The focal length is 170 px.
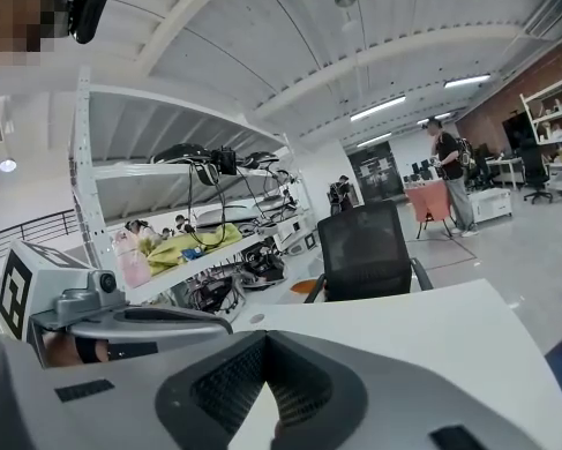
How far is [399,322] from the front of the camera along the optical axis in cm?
33.3

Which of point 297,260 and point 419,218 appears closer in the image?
point 297,260

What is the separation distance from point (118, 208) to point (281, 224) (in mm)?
1020

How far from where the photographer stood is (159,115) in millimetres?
776

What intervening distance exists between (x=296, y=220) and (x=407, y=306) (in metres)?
1.181

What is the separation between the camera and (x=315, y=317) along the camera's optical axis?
47.6 cm

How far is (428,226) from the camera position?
2.846m

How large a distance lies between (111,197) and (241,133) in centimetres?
113.5

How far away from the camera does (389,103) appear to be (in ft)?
9.158

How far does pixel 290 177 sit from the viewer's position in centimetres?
149.2

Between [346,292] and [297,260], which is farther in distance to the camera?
[297,260]

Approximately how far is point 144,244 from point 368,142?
607.4cm

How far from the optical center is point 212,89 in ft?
6.205

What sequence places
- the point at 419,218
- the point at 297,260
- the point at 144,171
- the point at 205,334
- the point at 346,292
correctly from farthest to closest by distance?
the point at 419,218, the point at 297,260, the point at 346,292, the point at 144,171, the point at 205,334

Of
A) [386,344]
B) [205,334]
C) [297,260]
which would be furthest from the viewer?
[297,260]

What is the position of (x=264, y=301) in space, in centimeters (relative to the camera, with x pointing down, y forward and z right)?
(46.7, 98.7, -9.5)

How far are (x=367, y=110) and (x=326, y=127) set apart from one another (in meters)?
1.345

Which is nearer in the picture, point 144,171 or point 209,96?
point 144,171

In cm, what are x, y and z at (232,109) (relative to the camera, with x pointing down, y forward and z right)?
(-165.0, 218.8, -65.0)

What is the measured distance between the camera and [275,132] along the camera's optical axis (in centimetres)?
355.1

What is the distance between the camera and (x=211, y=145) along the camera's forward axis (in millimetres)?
1398

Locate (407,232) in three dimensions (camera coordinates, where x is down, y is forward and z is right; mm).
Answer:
(93, 2945, 2415)

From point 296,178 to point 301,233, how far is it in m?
0.590
